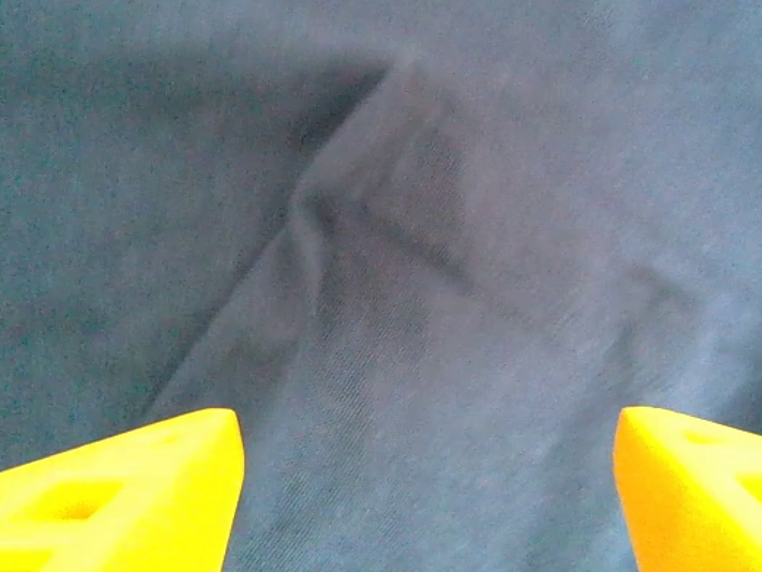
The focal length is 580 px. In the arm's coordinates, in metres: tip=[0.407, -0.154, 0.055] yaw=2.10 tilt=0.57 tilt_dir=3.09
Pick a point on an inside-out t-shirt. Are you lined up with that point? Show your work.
Inside-out t-shirt: at (549, 89)
Spot straight below the gripper: (374, 386)
Offset right in the picture ≈ 0.042 m
Offset up in the picture ≈ 0.067 m
Picture right, in the arm's axes = (cos(yaw), sin(yaw)) = (cos(2.10), sin(2.10)) = (-0.505, 0.863)
Picture up, in the arm's axes = (-sin(yaw), cos(yaw)) = (-0.863, -0.505)
Move = offset right * picture right + offset up * picture up = 0.042 * (-0.505, 0.863) + 0.067 * (-0.863, -0.505) = (-0.079, 0.002) m
Goal = tip + move = (0.407, -0.154) + (-0.079, 0.002) = (0.328, -0.152) m
Distance to move = sqrt((-0.079)^2 + 0.002^2) = 0.079 m
Lined up (within 0.02 m)? 0.079 >= 0.02, so no
